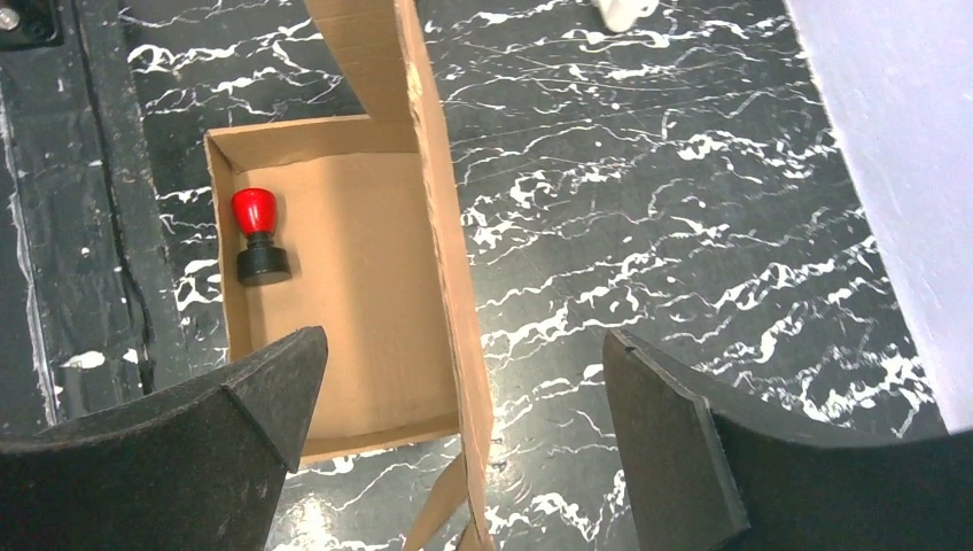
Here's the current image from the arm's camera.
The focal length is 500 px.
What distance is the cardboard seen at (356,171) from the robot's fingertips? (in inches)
13.8

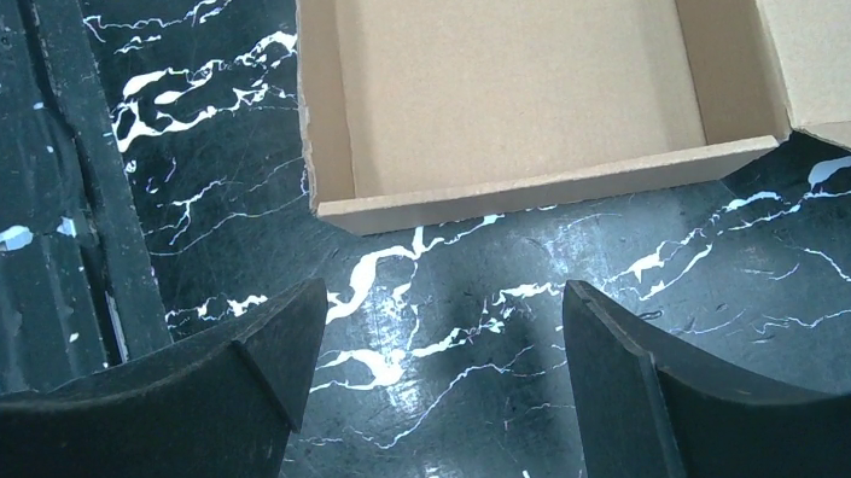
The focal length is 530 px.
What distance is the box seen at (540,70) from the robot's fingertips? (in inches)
6.4

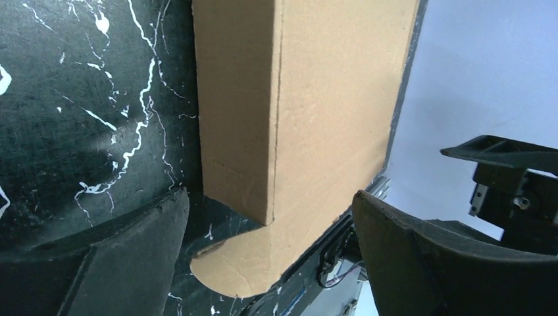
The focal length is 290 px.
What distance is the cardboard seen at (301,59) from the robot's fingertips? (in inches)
3.0

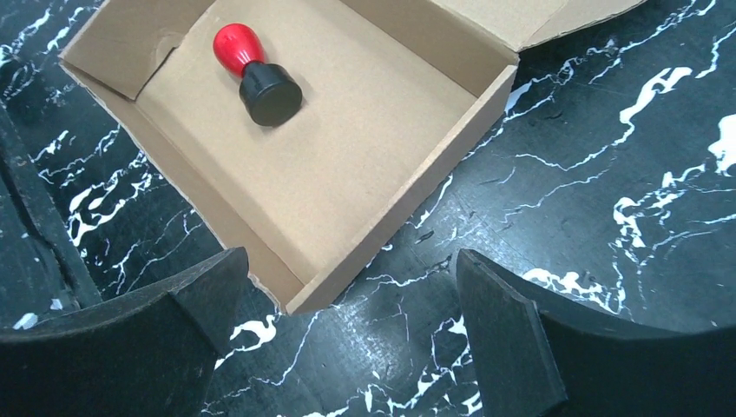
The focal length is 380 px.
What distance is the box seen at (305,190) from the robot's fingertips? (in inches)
5.4

